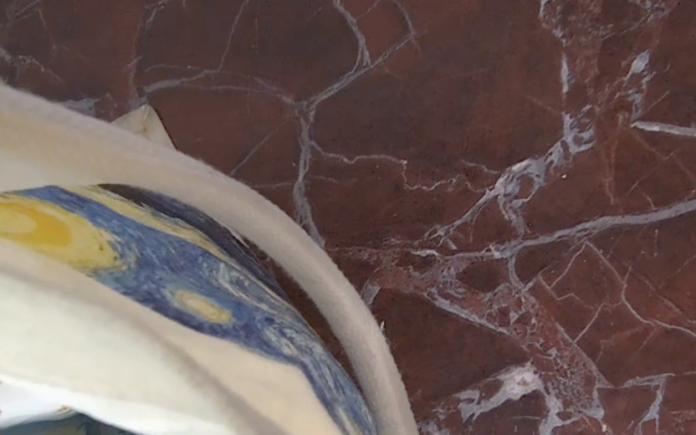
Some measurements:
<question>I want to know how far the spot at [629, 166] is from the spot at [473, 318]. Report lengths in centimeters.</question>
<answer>12.4cm</answer>
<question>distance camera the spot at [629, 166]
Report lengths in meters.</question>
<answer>0.324m</answer>
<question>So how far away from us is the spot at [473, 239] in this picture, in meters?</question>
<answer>0.332m</answer>
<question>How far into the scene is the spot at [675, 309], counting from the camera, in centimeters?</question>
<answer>31.5cm</answer>
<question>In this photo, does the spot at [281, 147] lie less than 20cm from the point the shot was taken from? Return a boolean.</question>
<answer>false</answer>
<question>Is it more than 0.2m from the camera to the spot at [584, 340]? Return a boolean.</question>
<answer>true</answer>
